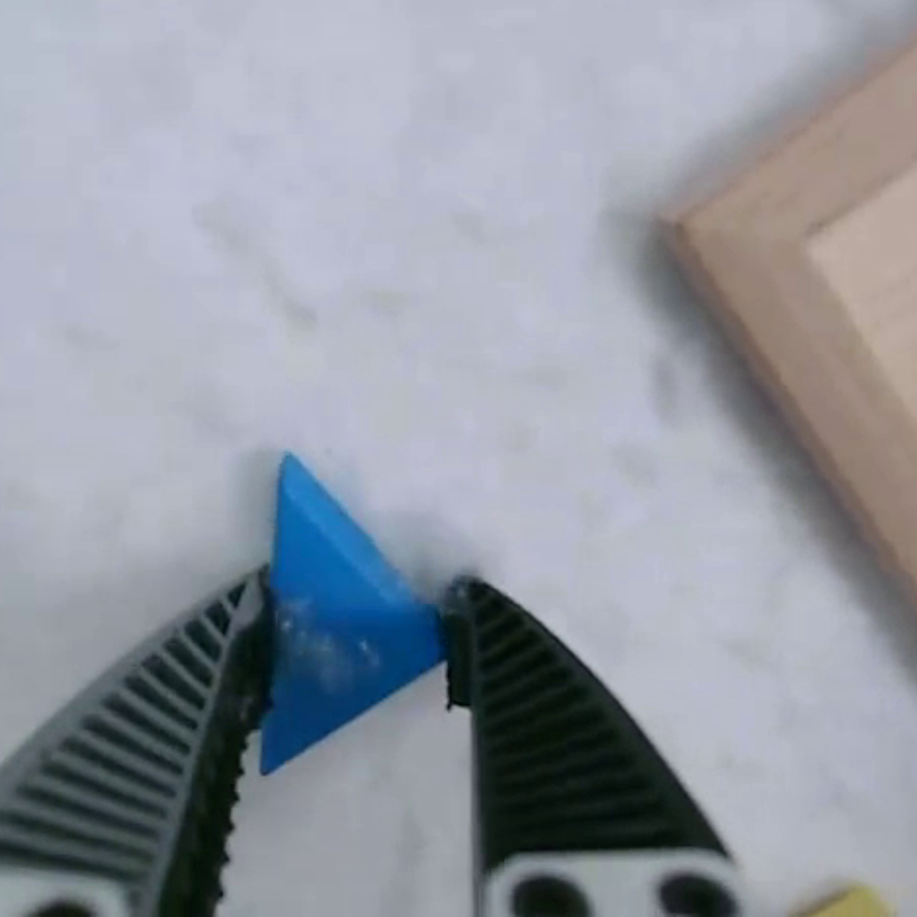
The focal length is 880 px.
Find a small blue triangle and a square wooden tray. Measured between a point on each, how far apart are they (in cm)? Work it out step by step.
Small blue triangle: pixel (309, 564), depth ≈ 11.1 cm
Square wooden tray: pixel (818, 292), depth ≈ 10.2 cm
Difference in the image plane ≈ 6.8 cm
Depth difference = 11.1 − 10.2 = 0.9 cm
Straight-line distance = √(difference in the image plane² + depth difference²) = √(6.8² + 0.9²) = 6.9 cm
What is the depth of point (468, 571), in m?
0.12
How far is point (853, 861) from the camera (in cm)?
13.6
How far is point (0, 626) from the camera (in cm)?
12.6
